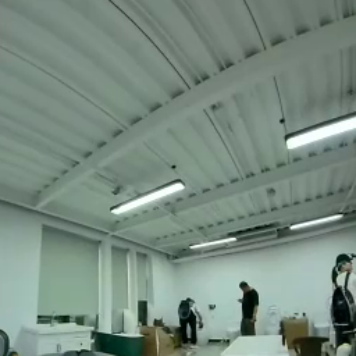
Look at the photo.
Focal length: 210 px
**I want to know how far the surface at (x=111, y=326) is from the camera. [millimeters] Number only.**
3603

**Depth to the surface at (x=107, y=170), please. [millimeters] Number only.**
2776

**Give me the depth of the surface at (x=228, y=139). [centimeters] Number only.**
275.6

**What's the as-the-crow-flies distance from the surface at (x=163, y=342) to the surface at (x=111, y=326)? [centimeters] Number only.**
120.4

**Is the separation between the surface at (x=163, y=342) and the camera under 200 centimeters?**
Nope.

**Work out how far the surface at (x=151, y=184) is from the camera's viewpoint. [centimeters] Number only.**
330.0

